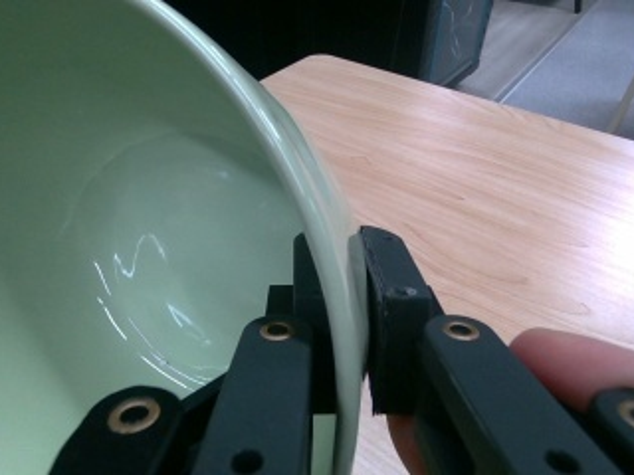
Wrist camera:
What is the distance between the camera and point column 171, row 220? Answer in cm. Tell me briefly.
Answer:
I'd say 15.5 centimetres.
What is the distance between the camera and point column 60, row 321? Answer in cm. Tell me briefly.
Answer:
I'd say 16.1 centimetres.
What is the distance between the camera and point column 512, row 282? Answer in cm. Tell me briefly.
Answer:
I'd say 30.4 centimetres.
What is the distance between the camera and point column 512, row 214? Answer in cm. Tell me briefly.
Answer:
I'd say 35.3 centimetres.
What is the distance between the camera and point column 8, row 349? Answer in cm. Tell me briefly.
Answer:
I'd say 14.9 centimetres.
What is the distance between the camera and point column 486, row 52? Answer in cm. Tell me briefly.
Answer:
I'd say 218.0 centimetres.
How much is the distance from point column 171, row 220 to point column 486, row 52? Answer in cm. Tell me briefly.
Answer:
Just about 240.6 centimetres.
